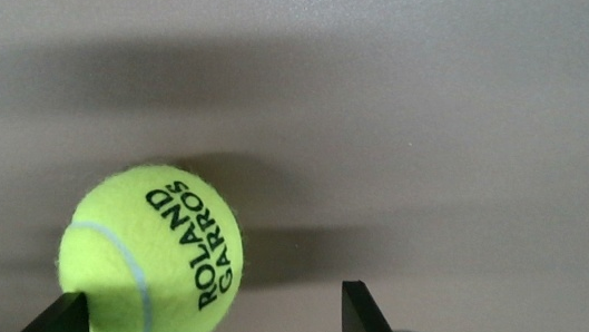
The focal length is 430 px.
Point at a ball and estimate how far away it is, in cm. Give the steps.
Location: (150, 246)
Opposite edges: (87, 298), (232, 213)
Apparent span = sqrt((232 - 87)**2 + (298 - 213)**2) = 168 px
Actual span ~ 5.7 cm
Depth = focal length * actual span / apparent span = 430 * 5.7 / 168 = 14.6 cm
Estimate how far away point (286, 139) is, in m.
0.183
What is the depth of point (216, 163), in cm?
18.7
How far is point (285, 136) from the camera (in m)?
0.182
